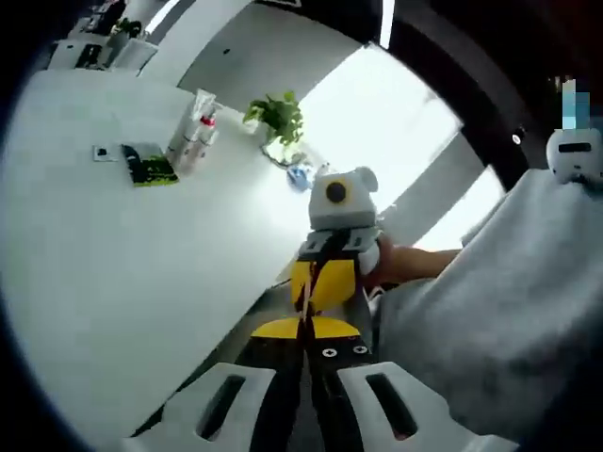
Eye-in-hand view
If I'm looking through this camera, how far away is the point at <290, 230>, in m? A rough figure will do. Roughly 0.60 meters.
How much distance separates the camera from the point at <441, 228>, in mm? Roughly 2304 millimeters.
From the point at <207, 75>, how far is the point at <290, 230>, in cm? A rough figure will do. Roughly 336 centimeters.
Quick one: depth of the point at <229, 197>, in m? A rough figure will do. Roughly 0.48 meters.
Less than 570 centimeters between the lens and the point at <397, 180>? Yes.
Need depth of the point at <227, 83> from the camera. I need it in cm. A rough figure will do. Roughly 232 centimeters.
